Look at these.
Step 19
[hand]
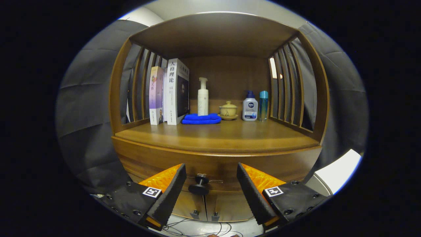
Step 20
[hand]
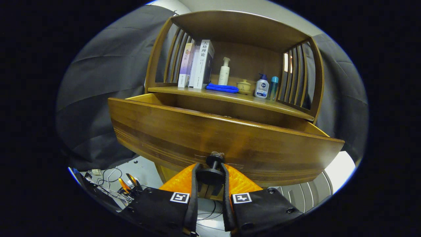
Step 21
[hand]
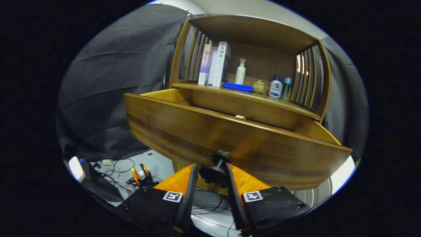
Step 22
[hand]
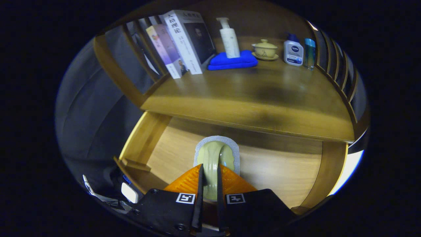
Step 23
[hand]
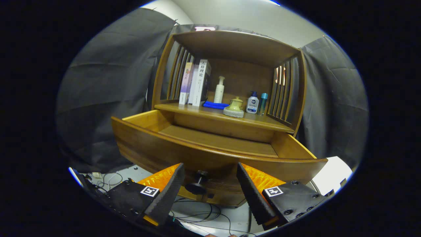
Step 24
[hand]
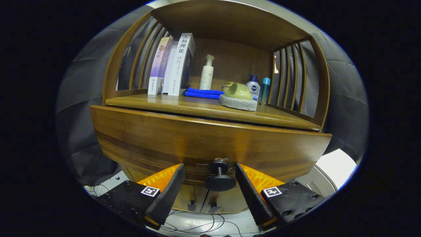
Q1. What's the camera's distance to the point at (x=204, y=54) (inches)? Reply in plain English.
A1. It's roughly 16.6in from the lens.

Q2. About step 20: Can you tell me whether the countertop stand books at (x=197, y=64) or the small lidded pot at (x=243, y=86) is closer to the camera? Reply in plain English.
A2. The countertop stand books is nearer.

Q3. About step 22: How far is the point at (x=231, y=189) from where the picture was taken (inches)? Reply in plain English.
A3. 2.9in from the camera.

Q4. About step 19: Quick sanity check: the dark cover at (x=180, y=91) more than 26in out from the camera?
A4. no

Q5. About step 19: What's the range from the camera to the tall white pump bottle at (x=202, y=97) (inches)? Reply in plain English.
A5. Estimated at 15.8in.

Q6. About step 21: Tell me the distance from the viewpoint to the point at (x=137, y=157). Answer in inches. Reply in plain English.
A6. 30.2in.

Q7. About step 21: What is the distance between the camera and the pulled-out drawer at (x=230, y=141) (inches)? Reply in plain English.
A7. 5.4in.

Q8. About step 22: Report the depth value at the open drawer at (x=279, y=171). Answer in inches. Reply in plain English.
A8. Depth: 7.3in.

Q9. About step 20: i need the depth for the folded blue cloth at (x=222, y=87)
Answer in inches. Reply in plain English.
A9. About 16.5in from the camera.

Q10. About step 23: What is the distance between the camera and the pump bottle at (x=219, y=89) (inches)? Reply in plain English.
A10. 21.4in from the camera.

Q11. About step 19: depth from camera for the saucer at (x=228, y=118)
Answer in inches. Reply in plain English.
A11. The depth is 16.5in.

